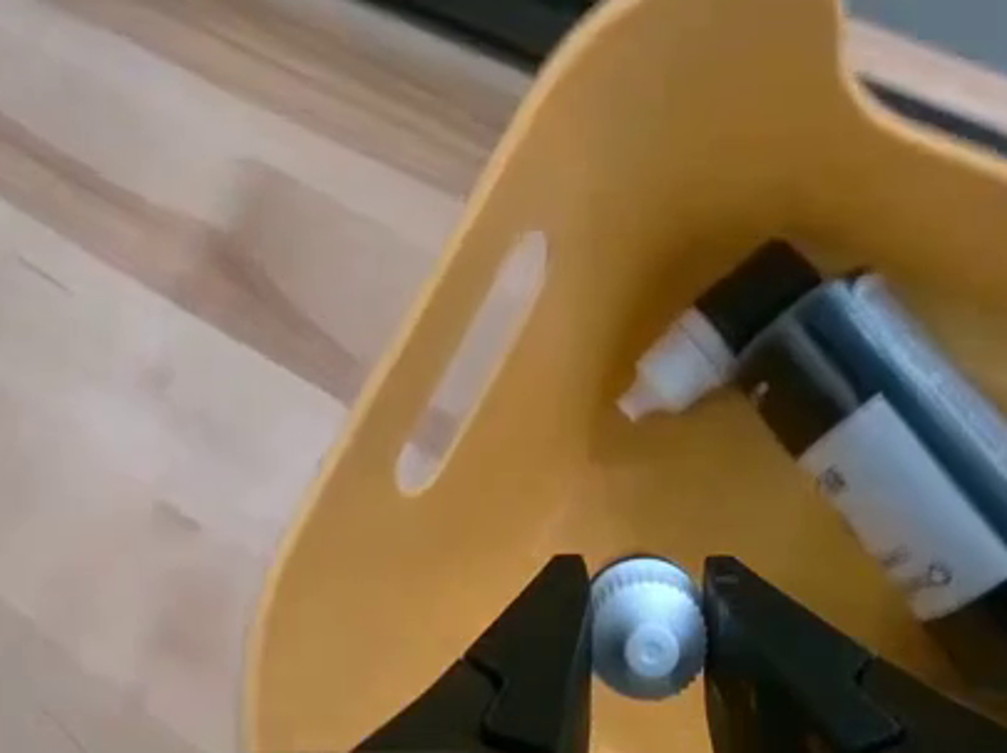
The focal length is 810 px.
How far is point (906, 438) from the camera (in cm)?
13.7
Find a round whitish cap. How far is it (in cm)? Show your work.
Pixel: (650, 644)
Opposite edges: (648, 557), (648, 699)
Size in the image = 699 − 557 = 142 px
Real size ≈ 1.8 cm
Depth = focal length × real size / size in the image = 810 × 1.8 / 142 = 10.3 cm
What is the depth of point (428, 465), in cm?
13.3
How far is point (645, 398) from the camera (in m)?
0.17
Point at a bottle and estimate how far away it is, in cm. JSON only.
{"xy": [983, 535], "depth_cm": 13.2}
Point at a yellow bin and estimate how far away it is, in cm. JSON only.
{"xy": [699, 140], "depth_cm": 13.5}
